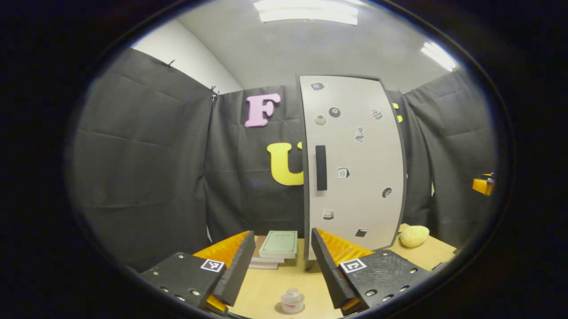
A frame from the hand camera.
Prompt: I need to know which of point x=284, y=130 and point x=343, y=133 is farther from the camera.
Response: point x=284, y=130

Prompt: How much distance separates the camera from point x=349, y=84? Measure in millimetres.
Response: about 464 millimeters

Prompt: How far is point x=349, y=84 located from point x=343, y=133? Measure in millimetres.
Response: about 269 millimeters

Prompt: Looking at this photo, what's the depth of point x=197, y=195? Measure in millimetres.
Response: about 865 millimeters

